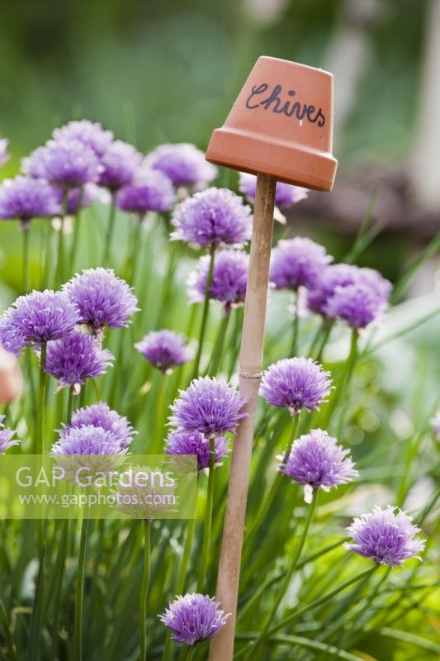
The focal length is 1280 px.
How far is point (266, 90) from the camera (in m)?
0.599
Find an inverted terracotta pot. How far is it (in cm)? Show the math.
Pixel: (281, 126)
Edges: (269, 173), (295, 64)
Apparent size = √((295 - 269)² + (173 - 64)²) = 112 px
Physical size ≈ 5.2 cm
Depth = focal length · physical size / apparent size = 1280 · 5.2 / 112 = 59.4 cm
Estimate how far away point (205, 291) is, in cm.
68.3
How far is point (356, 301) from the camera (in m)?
0.712
